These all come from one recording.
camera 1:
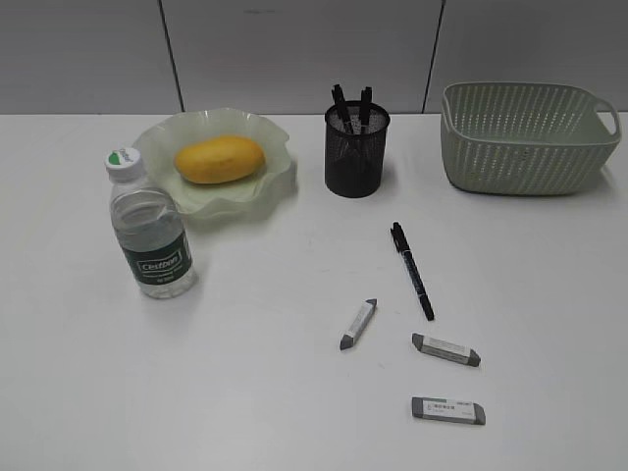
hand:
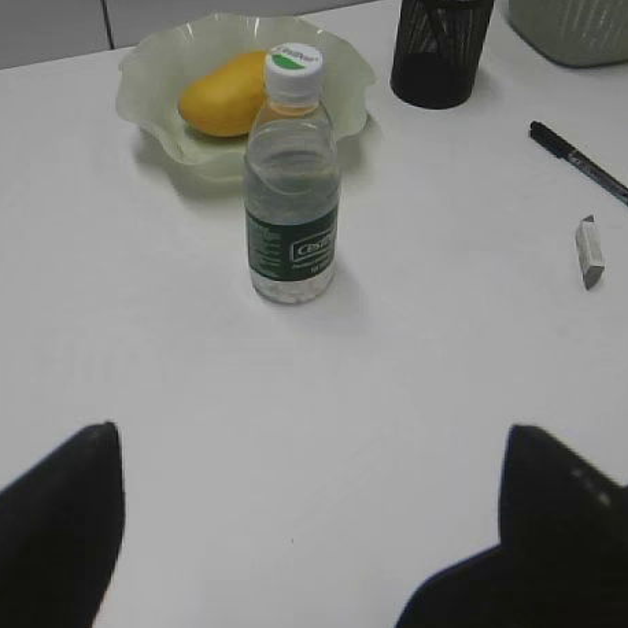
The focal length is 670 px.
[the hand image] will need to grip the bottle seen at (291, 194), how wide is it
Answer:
~5.3 centimetres.
